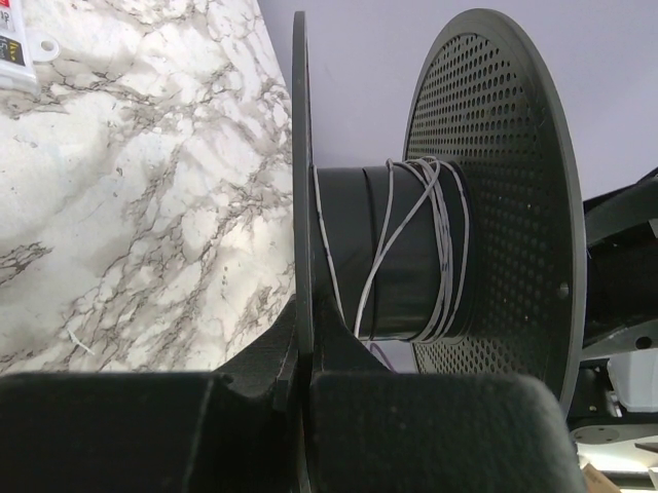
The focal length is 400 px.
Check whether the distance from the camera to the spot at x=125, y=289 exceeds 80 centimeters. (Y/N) N
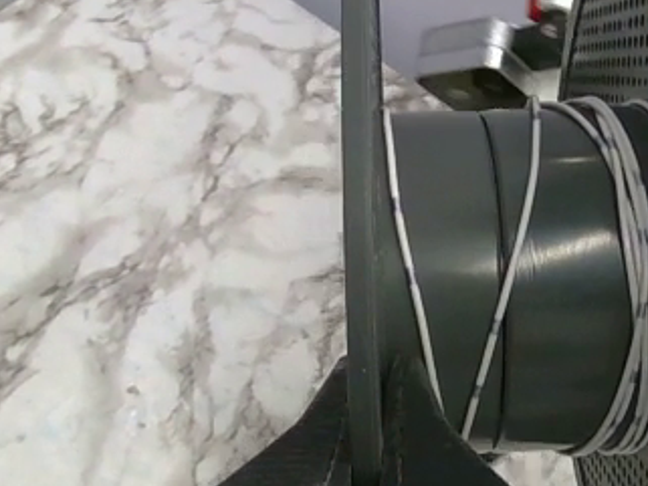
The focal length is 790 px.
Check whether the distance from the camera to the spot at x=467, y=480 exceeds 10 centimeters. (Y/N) N
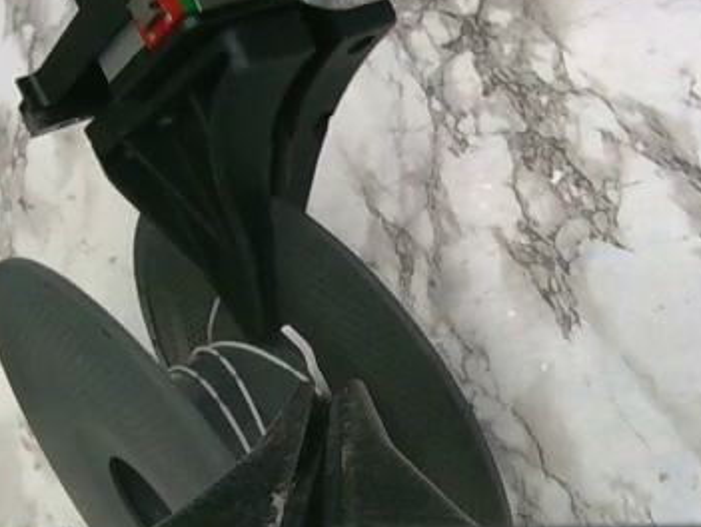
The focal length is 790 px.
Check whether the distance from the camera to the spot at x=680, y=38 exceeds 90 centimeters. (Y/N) N
